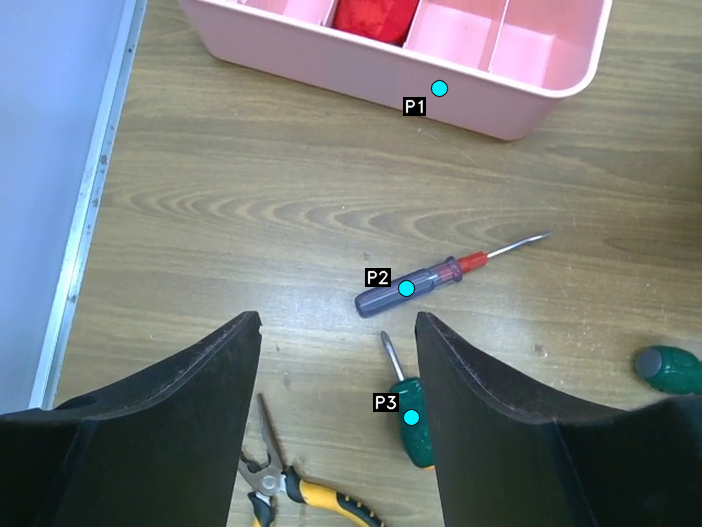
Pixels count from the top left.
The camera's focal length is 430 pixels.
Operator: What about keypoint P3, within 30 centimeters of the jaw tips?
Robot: yes
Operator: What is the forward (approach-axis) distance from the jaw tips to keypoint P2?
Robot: About 11.1 centimeters along the axis.
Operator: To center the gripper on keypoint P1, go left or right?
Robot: I'm going with right.
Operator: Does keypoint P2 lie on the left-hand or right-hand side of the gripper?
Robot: Confirmed: right.
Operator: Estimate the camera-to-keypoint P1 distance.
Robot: It's 30.2 centimeters away.
